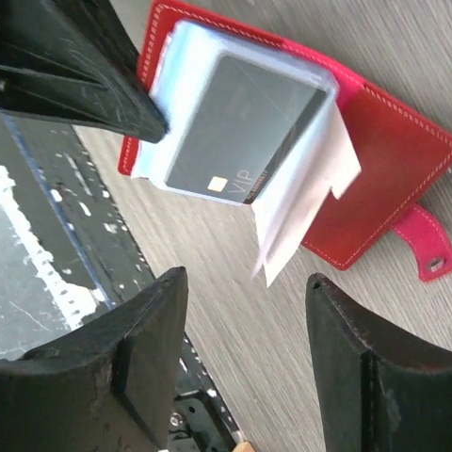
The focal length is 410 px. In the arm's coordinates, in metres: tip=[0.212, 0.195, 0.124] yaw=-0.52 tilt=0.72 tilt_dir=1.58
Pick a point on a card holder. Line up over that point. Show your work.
Card holder: pixel (406, 150)
Where the gripper would land: (294, 238)
Offset right in the picture: about 0.046 m
Offset up in the picture: about 0.042 m
Picture right, in the arm's axes = (cos(yaw), sin(yaw)) = (cos(-0.52), sin(-0.52)) = (0.868, -0.497)
Picture up, in the arm's axes = (-sin(yaw), cos(yaw)) = (0.497, 0.868)
Move = offset right * picture right + offset up * picture up = 0.046 * (0.868, -0.497) + 0.042 * (0.497, 0.868) = (0.061, 0.014) m
New position = tip + move = (0.212, 0.195) + (0.061, 0.014) = (0.273, 0.209) m
Length of the move = sqrt(0.061^2 + 0.014^2) = 0.063 m
Lined up to begin with (within 0.02 m)? 0.063 >= 0.02, so no
